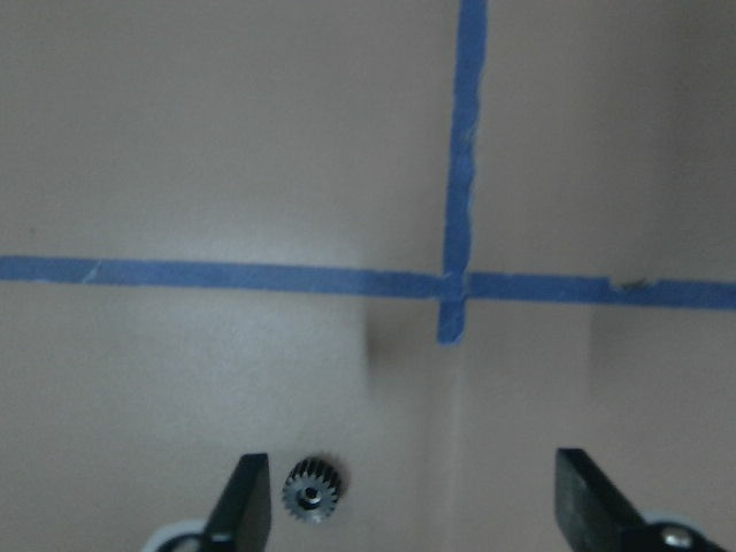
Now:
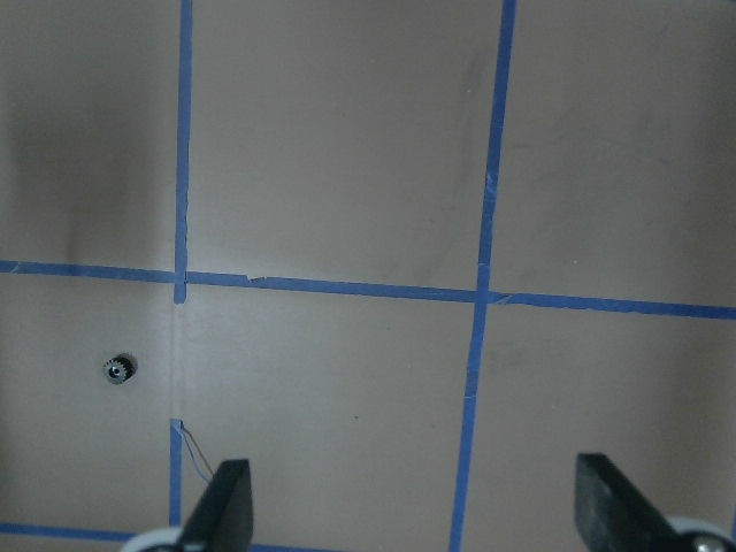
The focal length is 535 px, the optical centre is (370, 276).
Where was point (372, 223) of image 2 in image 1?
out of view
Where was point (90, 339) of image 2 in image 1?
[250, 421]
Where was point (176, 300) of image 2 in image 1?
[442, 337]
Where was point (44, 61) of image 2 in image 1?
out of view
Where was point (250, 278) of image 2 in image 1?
[617, 286]
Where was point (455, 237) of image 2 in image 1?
out of view
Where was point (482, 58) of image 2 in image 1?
out of view
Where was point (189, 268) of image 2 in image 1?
[474, 265]
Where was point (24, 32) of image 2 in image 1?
out of view
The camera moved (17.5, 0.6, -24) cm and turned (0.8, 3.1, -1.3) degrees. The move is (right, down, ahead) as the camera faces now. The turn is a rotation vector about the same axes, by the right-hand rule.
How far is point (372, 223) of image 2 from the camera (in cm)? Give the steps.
Match in image 1: out of view, so can't triangulate
Estimated depth ≈ 42.6 cm
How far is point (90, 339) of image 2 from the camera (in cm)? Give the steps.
Match in image 1: (250, 421)
Lens distortion: small
Corrected for the turn = (250, 421) rotated by (-0.8, -3.1, 1.3) degrees = (215, 428)
Disparity in x = 215 - 90 = 125 px
Pixels from centre = 215 - 370 = -155 px
Depth = (focal length · move right - pixels from centre · move ahead) / disparity = (535 · 17.5 - (-155) · (-24)) / 125 = (9362.5 - 3720) / 125 = 5642.5 / 125 = 45.1 cm
